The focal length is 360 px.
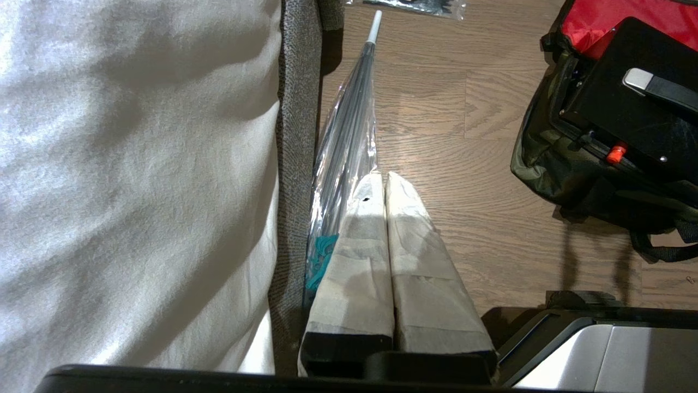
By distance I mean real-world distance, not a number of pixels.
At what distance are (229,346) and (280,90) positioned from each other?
21.6cm

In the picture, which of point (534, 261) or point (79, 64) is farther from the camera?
point (534, 261)

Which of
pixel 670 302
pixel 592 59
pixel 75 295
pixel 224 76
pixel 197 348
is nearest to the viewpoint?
pixel 75 295

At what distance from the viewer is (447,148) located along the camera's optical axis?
64.5 centimetres

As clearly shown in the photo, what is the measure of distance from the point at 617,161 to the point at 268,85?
49.1 cm

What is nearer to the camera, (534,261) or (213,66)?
(213,66)

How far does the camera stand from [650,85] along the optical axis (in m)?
0.462

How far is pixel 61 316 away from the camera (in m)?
0.102

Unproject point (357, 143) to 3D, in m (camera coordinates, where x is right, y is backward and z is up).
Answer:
(0.014, -0.624, 0.104)

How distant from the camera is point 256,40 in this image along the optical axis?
0.235m

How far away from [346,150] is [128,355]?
520mm

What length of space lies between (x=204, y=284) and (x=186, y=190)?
4.9 centimetres

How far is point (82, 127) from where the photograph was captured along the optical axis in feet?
0.354

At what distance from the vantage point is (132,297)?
127 mm

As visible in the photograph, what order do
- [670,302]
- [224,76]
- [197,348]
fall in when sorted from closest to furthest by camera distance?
[197,348] < [224,76] < [670,302]

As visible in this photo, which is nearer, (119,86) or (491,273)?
(119,86)

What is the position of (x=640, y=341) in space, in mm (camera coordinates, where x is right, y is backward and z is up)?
(287, -347, -137)

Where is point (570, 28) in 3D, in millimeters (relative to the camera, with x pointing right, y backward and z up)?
(384, -610, 303)

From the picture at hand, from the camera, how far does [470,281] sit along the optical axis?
623mm

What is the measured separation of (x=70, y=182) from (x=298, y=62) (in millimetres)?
302

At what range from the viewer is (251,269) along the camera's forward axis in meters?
0.250

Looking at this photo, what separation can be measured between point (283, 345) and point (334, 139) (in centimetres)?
38.0

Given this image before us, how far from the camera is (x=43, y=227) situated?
0.097 meters
